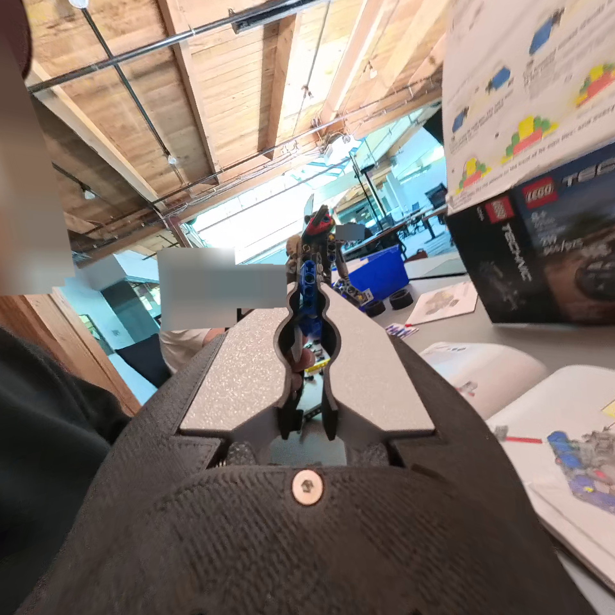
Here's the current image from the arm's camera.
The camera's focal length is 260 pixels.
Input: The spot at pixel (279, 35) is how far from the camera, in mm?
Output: 3068 millimeters
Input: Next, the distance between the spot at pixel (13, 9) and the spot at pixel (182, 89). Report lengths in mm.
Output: 4063 millimeters
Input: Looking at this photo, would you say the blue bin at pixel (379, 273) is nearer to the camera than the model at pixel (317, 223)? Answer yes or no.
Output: No
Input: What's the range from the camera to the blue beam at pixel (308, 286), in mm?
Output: 141 millimeters
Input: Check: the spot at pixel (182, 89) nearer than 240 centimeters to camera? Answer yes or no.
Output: No
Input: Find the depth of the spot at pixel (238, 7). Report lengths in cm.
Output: 257.7 centimeters
